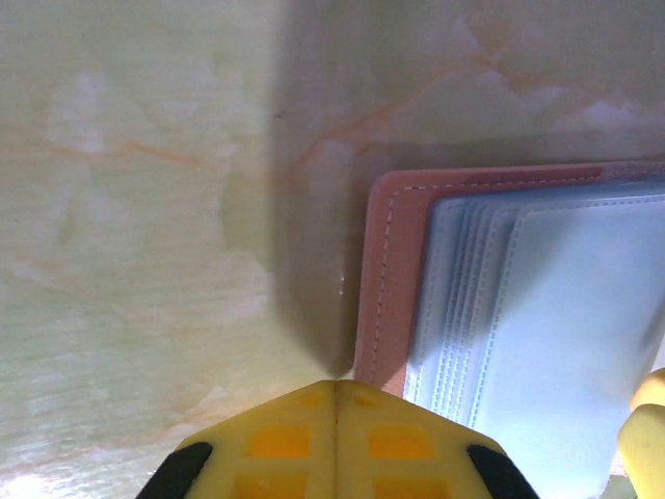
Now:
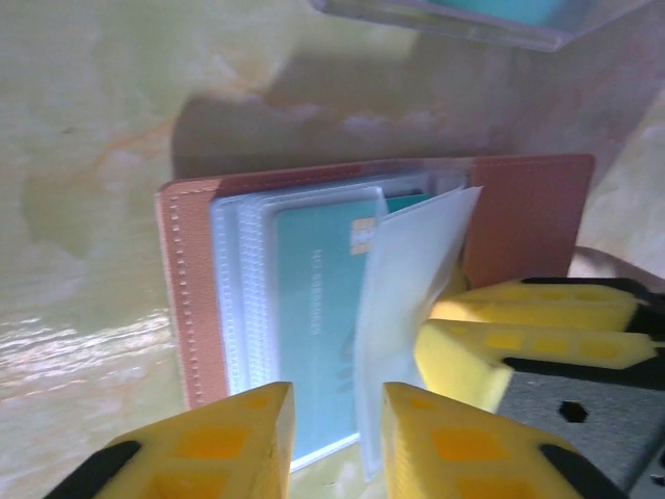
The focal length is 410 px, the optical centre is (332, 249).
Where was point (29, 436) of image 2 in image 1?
hidden
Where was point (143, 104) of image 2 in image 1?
[367, 81]
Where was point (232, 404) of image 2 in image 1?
on the gripper
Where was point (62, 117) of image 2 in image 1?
[276, 98]
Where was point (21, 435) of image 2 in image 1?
hidden
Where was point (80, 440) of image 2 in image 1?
hidden
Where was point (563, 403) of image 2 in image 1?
out of view
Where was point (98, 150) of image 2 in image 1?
[309, 139]
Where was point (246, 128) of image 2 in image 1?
[476, 115]
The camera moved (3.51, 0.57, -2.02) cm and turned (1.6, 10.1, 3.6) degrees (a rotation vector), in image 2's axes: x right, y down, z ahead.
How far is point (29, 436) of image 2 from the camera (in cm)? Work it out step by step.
Match in image 1: hidden, so can't triangulate
Depth by eye: about 10.4 cm
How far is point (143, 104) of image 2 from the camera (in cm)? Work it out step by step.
Match in image 1: (367, 81)
Lens distortion: small
With the camera's turn undone = (367, 81) rotated by (-1.6, -10.1, -3.6) degrees = (284, 94)
Parallax in x = 284 - 143 = 141 px
Pixels from centre = 284 - 332 = -48 px
Depth = (focal length * move right - pixels from centre * move ahead) / parallax = (410 * 3.51 - (-48) * (-2.02)) / 141 = (1439.1 - 96.96) / 141 = 1342.14 / 141 = 9.5 cm
